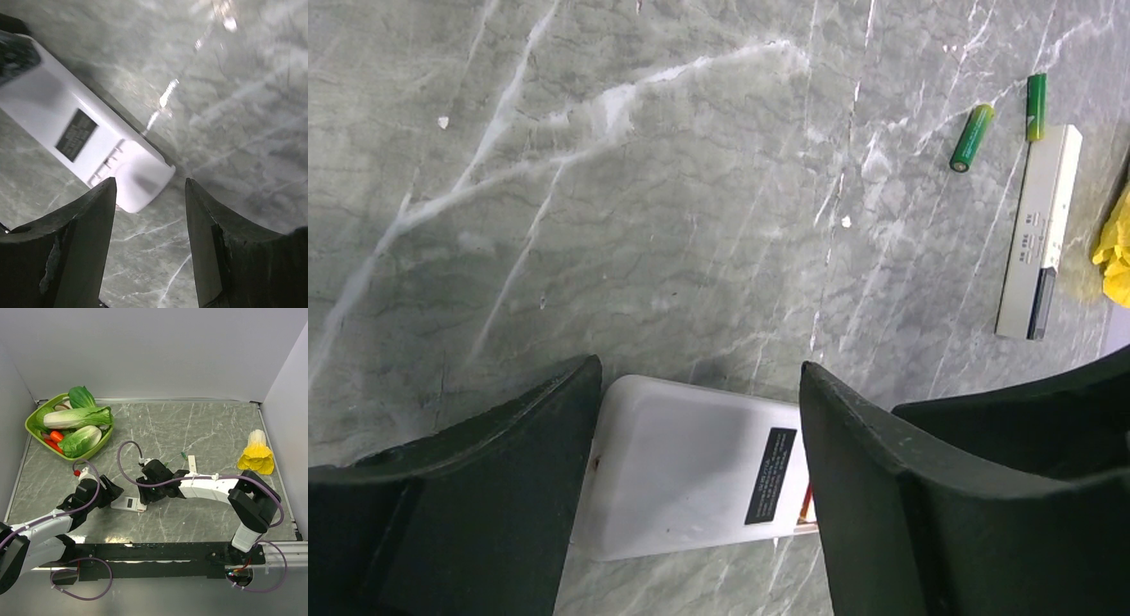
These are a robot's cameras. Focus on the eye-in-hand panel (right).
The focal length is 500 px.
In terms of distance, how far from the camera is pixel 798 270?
8.26 inches

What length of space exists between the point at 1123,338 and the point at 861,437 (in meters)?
0.779

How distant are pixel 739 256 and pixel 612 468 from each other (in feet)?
0.288

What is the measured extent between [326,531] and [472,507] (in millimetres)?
25

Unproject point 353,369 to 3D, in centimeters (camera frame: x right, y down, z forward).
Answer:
(-8.3, 1.3, 11.3)

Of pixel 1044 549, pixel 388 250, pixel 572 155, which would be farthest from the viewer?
pixel 572 155

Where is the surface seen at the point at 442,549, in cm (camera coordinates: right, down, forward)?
(-3.7, 3.2, 6.8)

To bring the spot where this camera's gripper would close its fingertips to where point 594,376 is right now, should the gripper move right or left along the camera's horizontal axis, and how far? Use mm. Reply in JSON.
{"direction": "left", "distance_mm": 30}

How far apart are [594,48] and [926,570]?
0.471 feet

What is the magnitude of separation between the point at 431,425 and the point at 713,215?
107 mm

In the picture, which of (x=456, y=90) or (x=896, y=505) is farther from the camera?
(x=456, y=90)

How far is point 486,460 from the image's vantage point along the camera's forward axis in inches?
3.15

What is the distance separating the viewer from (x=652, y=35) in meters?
0.150

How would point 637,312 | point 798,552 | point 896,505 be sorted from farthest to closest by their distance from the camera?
point 798,552 → point 637,312 → point 896,505

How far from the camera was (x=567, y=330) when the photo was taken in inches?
5.75

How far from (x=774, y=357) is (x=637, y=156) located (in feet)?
0.323

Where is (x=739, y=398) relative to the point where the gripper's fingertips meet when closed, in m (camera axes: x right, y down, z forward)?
(0.014, 0.012, 0.025)

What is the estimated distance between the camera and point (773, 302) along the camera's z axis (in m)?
0.202

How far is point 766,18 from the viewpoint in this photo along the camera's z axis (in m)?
0.178

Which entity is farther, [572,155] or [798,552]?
[798,552]

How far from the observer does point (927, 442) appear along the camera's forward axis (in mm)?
87

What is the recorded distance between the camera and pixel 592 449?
0.474 feet

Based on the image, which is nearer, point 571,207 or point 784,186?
point 571,207

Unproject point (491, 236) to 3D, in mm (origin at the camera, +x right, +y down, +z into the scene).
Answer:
(-58, -19, 128)

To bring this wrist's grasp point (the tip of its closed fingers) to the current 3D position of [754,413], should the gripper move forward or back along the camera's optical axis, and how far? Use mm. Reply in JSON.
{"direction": "forward", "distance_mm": 28}

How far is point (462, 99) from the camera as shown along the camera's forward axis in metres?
0.119

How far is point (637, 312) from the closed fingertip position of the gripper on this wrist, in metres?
0.029
